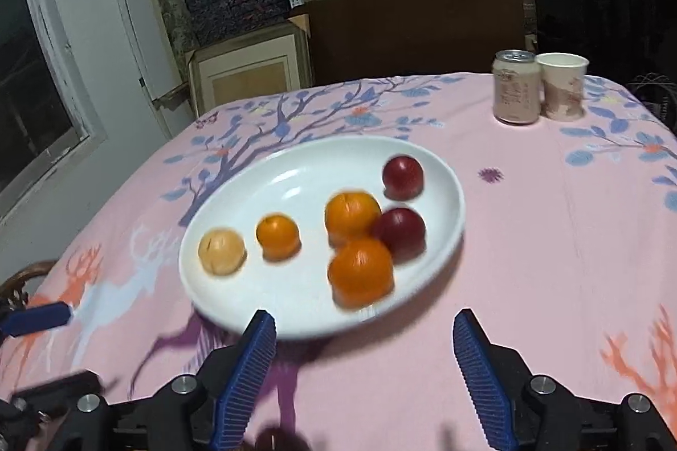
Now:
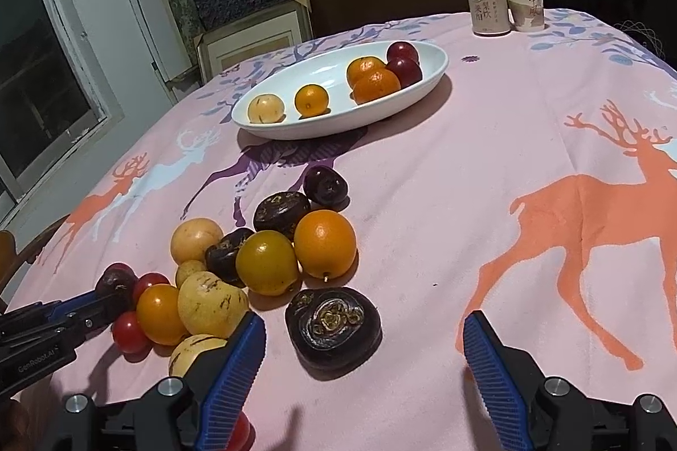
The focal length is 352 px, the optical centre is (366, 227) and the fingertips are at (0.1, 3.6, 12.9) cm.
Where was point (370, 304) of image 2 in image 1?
out of view
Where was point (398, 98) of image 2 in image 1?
[388, 308]
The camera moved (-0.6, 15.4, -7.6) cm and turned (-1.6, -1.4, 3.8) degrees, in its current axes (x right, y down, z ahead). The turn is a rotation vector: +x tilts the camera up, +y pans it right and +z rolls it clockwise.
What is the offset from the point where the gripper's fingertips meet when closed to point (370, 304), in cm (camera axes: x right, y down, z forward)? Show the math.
In image 1: out of view, so can't triangulate
Depth ~ 16.6 cm
Right of the camera = (x - centre x) * depth / focal length = (370 - 366) * 16.6 / 352 = 0.2 cm
Down from the camera = (y - centre y) * depth / focal length = (304 - 227) * 16.6 / 352 = 3.6 cm
Offset = (right, down, depth) - fingertips = (0.2, 3.6, 16.6) - (0.1, 3.6, 12.9) = (0.1, 0.0, 3.7) cm
Between the fingers? no
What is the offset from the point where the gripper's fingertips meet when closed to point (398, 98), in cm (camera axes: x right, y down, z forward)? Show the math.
In image 1: (388, 308)
Lens distortion: small
With the camera's turn undone = (388, 308) rotated by (1.6, 1.4, -3.8) degrees = (401, 296)
Disparity in y = 296 - 98 = 198 px
Pixels from centre = 296 - 227 = 69 px
Depth = (focal length * move down - pixels from centre * move ahead) / disparity = (352 * 15.4 - 69 * (-7.6)) / 198 = (5420.8 - (-524.4)) / 198 = 5945.2 / 198 = 30.0 cm
Right of the camera ~ 2.9 cm
Down from the camera ~ -11.6 cm
Offset = (right, down, depth) - fingertips = (2.9, -11.6, 30.0) - (0.1, 3.6, 12.9) = (2.8, -15.2, 17.1) cm
Between the fingers? no
